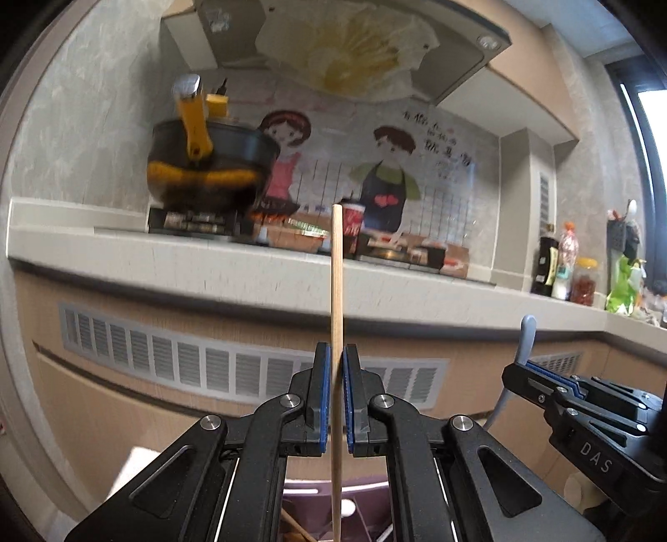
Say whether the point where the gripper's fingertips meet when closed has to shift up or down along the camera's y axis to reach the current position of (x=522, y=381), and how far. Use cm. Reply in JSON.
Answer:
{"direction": "down", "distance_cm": 2.7}

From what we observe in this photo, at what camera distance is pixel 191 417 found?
277mm

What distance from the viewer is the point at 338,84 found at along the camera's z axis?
65.4 cm

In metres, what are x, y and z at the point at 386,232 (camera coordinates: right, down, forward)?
(0.177, -0.169, 0.859)

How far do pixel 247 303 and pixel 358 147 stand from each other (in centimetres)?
76.2

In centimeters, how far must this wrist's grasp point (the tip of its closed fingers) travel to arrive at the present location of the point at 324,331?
15.2

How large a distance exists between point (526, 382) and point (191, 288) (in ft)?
0.947

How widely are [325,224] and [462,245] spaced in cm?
53.8

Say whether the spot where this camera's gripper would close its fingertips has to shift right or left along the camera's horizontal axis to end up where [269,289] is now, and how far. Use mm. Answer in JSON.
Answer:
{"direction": "left", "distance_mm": 62}

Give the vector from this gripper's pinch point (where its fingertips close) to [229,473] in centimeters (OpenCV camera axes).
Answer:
(-3.1, 2.3, -7.5)

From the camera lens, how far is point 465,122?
2.753 ft

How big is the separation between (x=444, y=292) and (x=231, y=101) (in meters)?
0.935

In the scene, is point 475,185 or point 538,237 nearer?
point 538,237

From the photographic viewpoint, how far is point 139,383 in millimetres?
251

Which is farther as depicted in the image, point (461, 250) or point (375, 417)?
point (461, 250)

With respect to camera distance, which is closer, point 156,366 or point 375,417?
point 375,417

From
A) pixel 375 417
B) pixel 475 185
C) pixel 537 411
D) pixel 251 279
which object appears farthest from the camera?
pixel 475 185

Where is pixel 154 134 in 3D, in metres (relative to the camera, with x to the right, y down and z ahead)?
(-0.368, -0.299, 0.360)

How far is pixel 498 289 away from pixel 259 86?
3.188 ft

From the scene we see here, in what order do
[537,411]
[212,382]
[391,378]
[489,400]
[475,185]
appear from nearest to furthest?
[212,382] → [391,378] → [489,400] → [537,411] → [475,185]

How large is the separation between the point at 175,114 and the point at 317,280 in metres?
0.981

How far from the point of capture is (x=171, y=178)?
0.371 meters

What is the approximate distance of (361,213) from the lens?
0.760 metres

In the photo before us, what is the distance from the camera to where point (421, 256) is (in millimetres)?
539

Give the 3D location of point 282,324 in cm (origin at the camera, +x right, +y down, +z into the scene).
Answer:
(-5.7, 4.6, 27.2)

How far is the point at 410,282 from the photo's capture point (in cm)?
26.1

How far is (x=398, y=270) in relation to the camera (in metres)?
0.264
